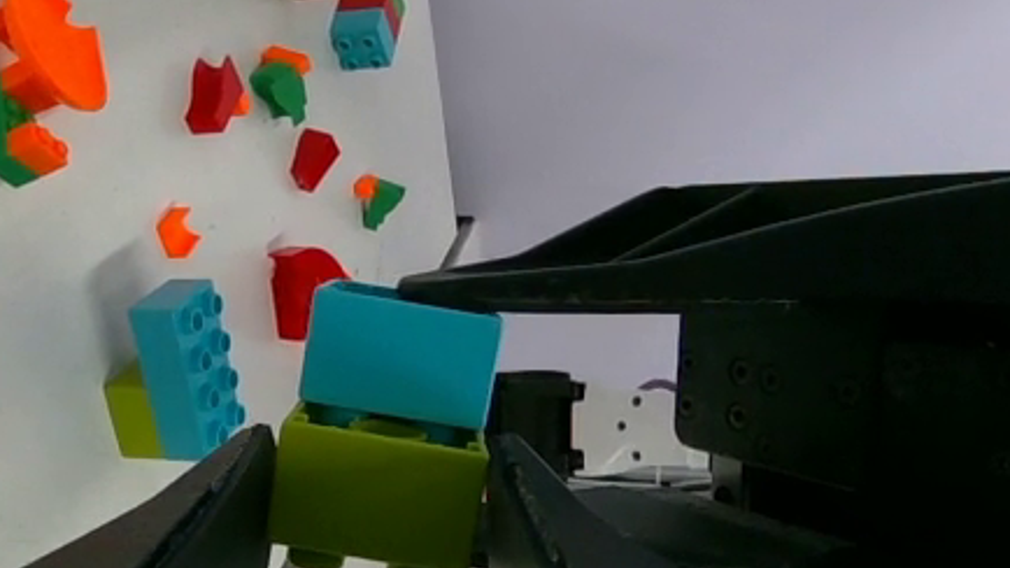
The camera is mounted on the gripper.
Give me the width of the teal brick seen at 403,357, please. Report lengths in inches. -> The teal brick seen at 403,357: about 0.7 in.
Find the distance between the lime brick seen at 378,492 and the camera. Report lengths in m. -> Estimated at 0.140 m.
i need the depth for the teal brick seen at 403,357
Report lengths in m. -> Close to 0.149 m.
